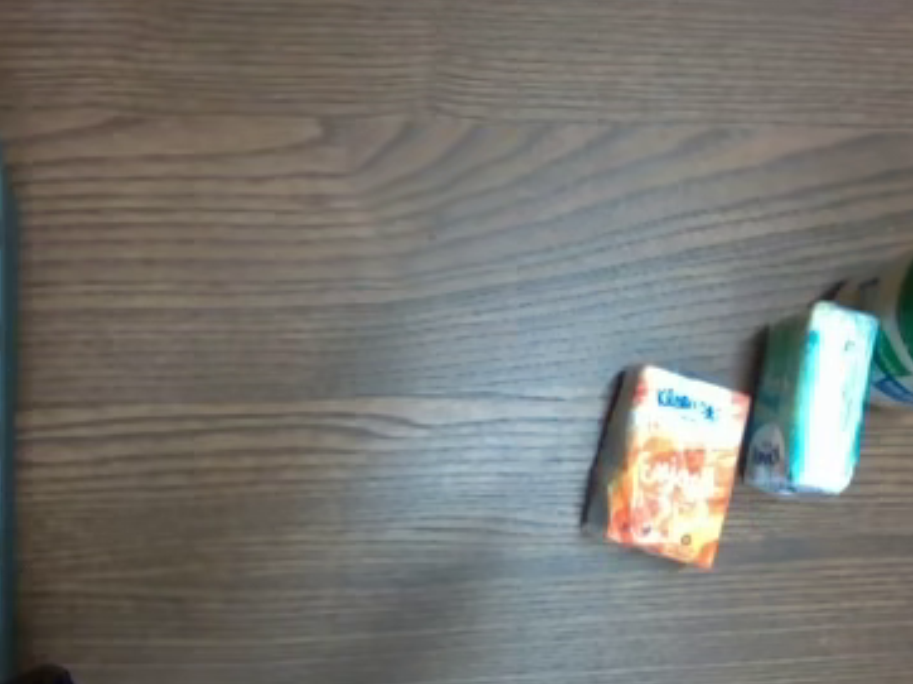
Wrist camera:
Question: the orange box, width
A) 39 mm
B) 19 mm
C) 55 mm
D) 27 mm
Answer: C) 55 mm

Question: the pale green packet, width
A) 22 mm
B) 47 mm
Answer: B) 47 mm

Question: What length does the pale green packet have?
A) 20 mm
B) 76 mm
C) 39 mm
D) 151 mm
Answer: B) 76 mm

